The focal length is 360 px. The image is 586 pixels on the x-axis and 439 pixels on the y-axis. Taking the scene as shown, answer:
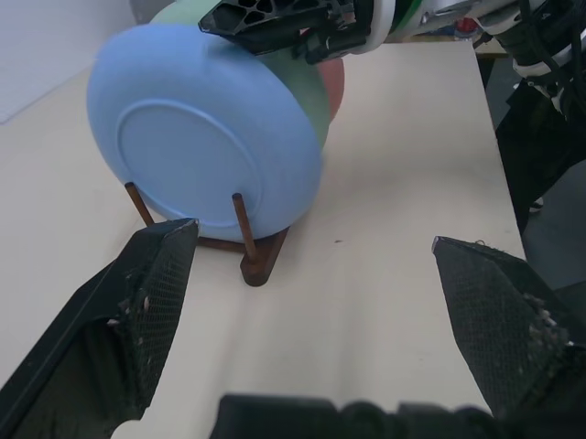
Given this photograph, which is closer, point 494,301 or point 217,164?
point 494,301

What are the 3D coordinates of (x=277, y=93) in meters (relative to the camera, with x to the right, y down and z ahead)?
(-0.008, -0.070, 0.199)

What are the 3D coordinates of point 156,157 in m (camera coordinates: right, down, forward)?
(-0.091, -0.042, 0.239)

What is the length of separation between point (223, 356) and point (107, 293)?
8.31 inches

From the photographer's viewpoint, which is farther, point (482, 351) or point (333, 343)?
point (333, 343)

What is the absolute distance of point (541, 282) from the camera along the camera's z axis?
0.229 feet

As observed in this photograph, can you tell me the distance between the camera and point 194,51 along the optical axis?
0.187 meters

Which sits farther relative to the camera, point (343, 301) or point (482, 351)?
point (343, 301)

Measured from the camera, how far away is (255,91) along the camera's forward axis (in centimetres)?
19.4

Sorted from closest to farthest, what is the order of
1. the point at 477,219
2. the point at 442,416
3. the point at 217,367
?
1. the point at 442,416
2. the point at 217,367
3. the point at 477,219

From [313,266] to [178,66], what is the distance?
18.4cm

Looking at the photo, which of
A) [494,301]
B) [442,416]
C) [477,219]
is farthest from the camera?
[477,219]

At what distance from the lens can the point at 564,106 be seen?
311 millimetres

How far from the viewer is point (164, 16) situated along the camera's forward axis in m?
0.221

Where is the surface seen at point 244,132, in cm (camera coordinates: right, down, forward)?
(-2.7, -5.0, 20.4)

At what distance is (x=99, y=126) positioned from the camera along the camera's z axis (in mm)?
235

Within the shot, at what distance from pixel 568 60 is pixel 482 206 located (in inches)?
5.24

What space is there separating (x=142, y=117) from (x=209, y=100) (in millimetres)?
51

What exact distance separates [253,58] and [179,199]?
11.9cm

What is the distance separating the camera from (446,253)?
3.77 inches

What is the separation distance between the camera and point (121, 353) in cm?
6.2

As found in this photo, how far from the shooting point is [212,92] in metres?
0.193

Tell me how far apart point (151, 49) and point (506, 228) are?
1.005 ft
